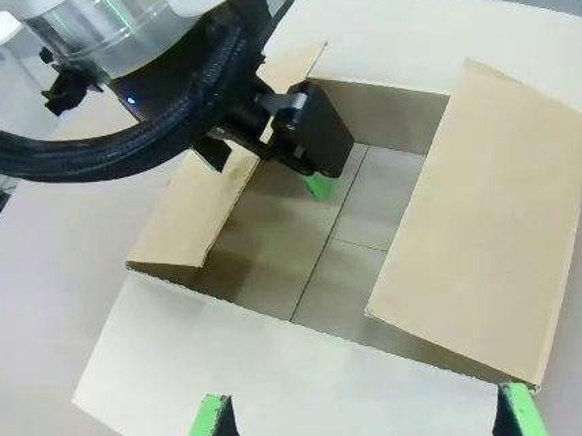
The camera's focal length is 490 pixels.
Along the camera's viewing axis, the surface at [230, 0] is 0.205 metres out.
Between the surface at [3, 205] and the surface at [340, 125], the one lying at greater depth is the surface at [3, 205].
Between the surface at [87, 42] and the surface at [240, 393], the one more in the foreground is the surface at [87, 42].
The range from the camera to the surface at [414, 256] is 0.309 metres.
The camera is separated from the surface at [412, 280] by 0.302 metres.
The Euclidean distance from the surface at [414, 256] to the surface at [87, 42] measures 0.228 metres.
